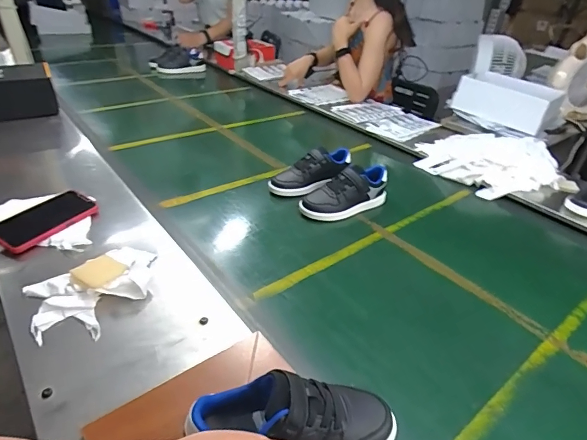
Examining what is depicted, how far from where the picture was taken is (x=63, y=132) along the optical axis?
1171mm

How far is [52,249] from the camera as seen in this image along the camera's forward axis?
2.229 ft

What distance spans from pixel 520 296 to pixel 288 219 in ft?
2.353

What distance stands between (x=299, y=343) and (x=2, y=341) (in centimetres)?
138.3

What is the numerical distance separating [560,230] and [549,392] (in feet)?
1.940

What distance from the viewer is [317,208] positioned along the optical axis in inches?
33.74

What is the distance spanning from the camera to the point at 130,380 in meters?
0.477

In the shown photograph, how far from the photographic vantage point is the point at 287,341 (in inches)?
23.18

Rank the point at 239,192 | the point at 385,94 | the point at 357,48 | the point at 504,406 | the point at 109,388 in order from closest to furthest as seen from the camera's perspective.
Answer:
the point at 109,388 < the point at 504,406 < the point at 239,192 < the point at 357,48 < the point at 385,94

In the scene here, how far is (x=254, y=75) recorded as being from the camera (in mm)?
1824

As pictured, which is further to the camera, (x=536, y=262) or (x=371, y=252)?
(x=536, y=262)

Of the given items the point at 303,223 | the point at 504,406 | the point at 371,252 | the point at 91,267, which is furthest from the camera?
the point at 303,223

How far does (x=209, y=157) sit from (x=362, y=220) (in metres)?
0.555

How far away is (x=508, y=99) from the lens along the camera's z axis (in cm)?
125.8

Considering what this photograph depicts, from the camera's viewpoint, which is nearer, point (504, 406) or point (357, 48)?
point (504, 406)

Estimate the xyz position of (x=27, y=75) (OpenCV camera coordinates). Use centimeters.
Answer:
(-80.9, -44.1, 117.1)

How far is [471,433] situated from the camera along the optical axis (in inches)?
18.95

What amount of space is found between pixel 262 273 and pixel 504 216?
2.319ft

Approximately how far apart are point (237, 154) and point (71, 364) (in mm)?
839

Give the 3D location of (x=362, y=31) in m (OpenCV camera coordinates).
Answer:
(0.253, -0.689, 1.405)

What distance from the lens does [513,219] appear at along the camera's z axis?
1.020 meters

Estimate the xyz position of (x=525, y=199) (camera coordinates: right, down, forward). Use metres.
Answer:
(0.612, -0.054, 1.015)

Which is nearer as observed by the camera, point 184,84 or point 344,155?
point 344,155
